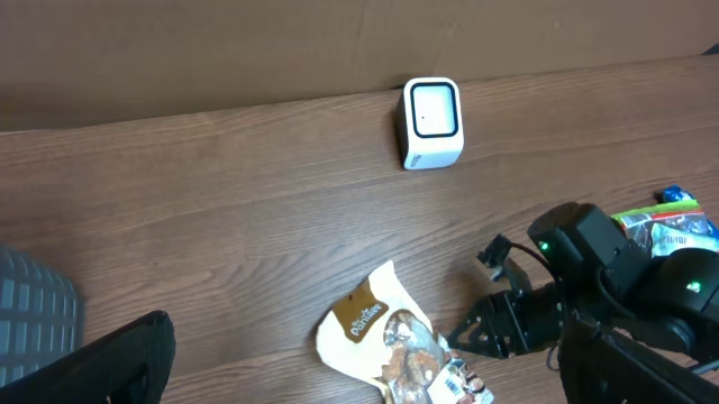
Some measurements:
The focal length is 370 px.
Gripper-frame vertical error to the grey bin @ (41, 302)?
Shift 17.5 cm down.
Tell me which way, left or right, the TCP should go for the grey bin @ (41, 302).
Confirmed: left.
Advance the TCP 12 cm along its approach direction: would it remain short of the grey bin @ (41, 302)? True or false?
True
